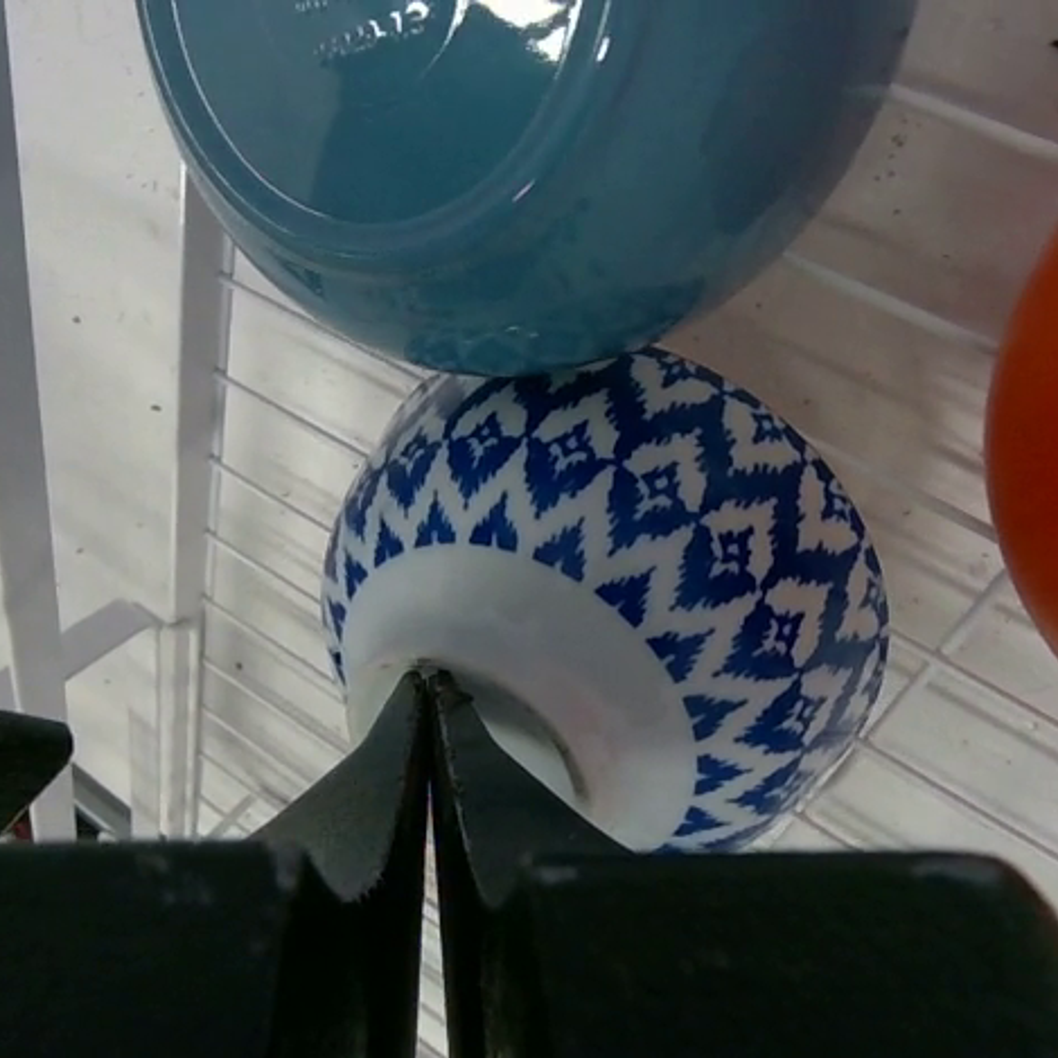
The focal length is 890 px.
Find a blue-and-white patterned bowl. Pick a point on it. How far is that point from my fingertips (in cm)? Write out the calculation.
Where the fingertips would meet: pixel (431, 662), depth ≈ 14.9 cm
Blue-and-white patterned bowl: pixel (648, 565), depth ≈ 13.1 cm
Forward = object depth - fingertip depth = 13.1 - 14.9 = -1.8 cm
Right of the fingertips ≈ 3.2 cm
Down from the fingertips ≈ -1.7 cm
Total distance = sqrt(forward^2 + right^2 + down^2) = sqrt((-1.8)^2 + 3.2^2 + (-1.7)^2) = 4.0 cm
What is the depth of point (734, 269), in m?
0.120
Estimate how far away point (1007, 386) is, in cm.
12.1
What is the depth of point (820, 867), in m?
0.034
